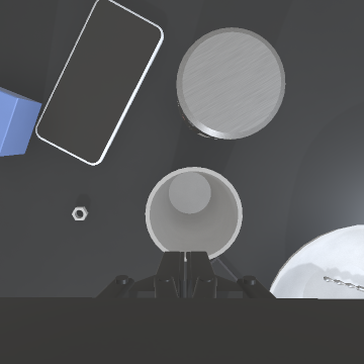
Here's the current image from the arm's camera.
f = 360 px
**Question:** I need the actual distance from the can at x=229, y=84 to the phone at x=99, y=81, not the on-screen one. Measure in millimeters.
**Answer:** They're about 151 mm apart.

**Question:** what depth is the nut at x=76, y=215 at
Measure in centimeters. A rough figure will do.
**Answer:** About 36 cm from the camera.

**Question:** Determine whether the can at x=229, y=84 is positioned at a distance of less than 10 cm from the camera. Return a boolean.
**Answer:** False

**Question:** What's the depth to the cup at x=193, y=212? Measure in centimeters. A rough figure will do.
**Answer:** Roughly 36 cm from the viewpoint.

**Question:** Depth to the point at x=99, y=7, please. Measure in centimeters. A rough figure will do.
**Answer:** Approximately 33 cm.

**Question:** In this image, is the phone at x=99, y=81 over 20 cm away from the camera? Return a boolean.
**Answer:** True

